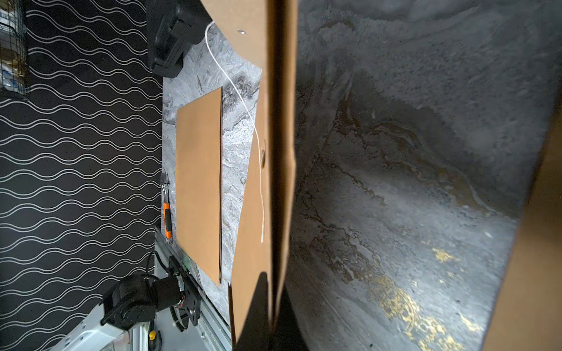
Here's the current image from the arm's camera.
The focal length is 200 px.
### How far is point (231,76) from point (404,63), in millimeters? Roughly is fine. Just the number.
255

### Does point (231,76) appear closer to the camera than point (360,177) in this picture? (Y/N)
N

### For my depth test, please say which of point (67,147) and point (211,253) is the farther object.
point (67,147)

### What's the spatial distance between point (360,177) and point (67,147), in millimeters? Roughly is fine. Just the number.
756

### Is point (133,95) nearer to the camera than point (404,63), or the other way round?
point (404,63)

